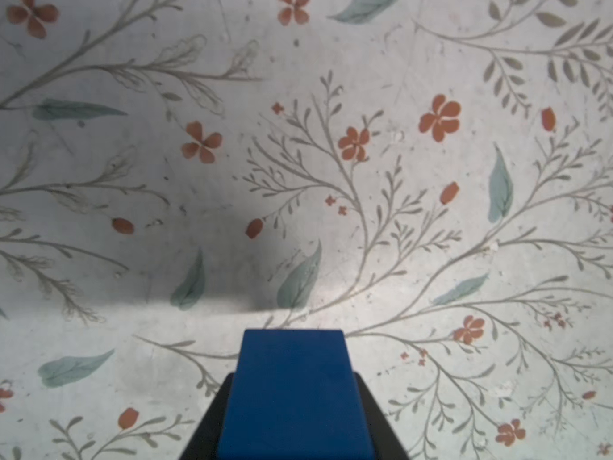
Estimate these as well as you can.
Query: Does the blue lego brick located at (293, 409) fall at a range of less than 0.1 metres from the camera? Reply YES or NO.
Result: YES
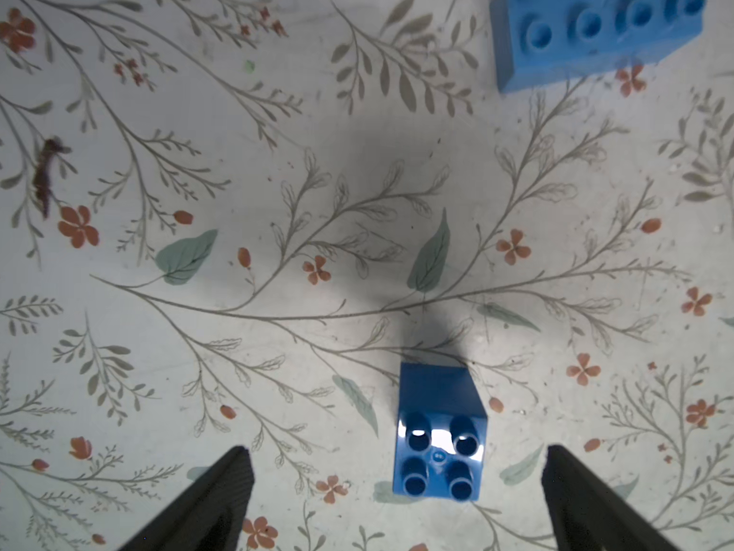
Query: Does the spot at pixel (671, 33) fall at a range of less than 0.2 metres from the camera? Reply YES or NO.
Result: YES
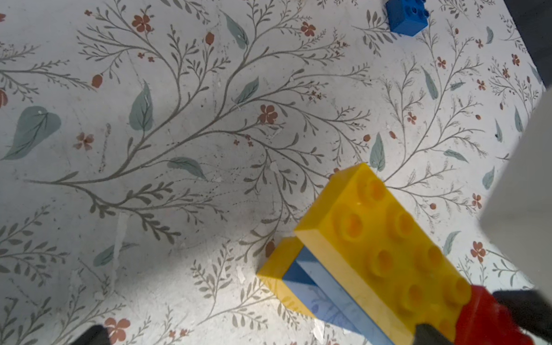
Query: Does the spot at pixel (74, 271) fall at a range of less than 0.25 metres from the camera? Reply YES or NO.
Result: YES
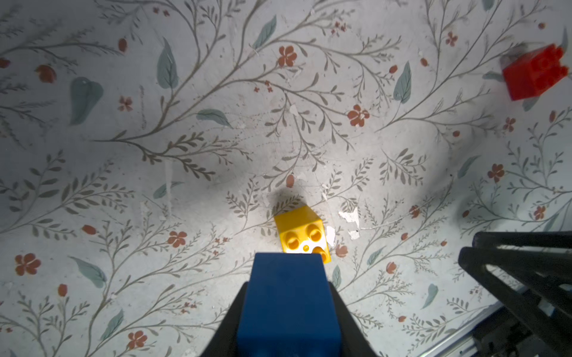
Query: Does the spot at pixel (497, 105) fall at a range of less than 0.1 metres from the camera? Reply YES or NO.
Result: NO
